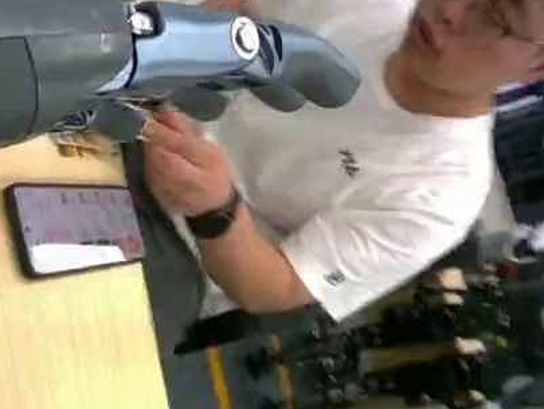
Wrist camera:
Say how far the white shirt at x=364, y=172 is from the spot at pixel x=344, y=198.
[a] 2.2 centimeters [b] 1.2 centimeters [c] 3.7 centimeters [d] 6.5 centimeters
c
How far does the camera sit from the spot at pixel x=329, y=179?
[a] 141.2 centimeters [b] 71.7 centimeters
b
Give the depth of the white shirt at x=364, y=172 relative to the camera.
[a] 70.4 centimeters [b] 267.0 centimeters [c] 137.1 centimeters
a
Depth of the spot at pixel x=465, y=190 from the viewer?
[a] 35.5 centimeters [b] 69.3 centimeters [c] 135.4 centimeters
b
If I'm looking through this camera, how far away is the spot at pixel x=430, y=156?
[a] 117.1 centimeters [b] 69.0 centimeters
b
